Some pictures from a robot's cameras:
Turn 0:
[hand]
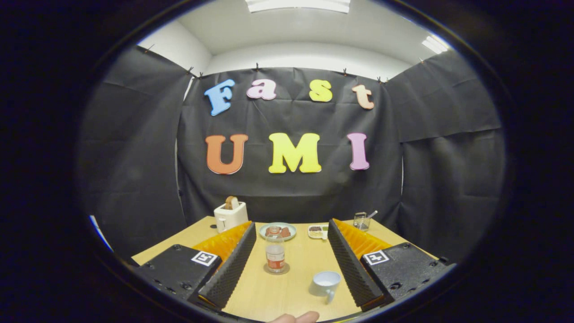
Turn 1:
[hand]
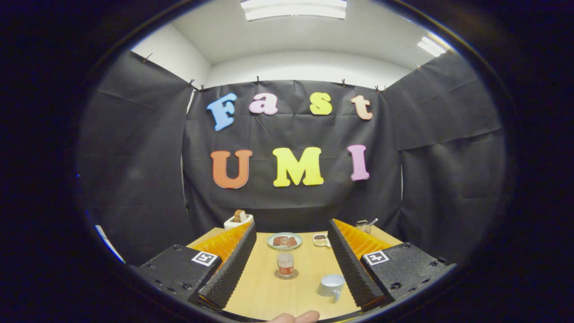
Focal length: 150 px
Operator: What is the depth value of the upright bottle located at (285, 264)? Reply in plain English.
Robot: About 38.8 centimetres from the camera.
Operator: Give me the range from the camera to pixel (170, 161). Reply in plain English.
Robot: Depth: 81.2 centimetres.
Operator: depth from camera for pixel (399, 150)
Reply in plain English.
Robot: 101.9 centimetres from the camera.
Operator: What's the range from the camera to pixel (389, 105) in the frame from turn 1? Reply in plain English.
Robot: Looks like 106.2 centimetres.
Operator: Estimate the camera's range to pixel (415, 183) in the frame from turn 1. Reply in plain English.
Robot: Pixel (415, 183) in the frame from turn 1 sits about 83.9 centimetres away.
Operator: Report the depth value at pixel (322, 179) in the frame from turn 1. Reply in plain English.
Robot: I'd estimate 99.2 centimetres.
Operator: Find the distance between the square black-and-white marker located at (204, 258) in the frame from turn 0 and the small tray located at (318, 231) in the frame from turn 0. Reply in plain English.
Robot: Around 74.9 centimetres, point to point.
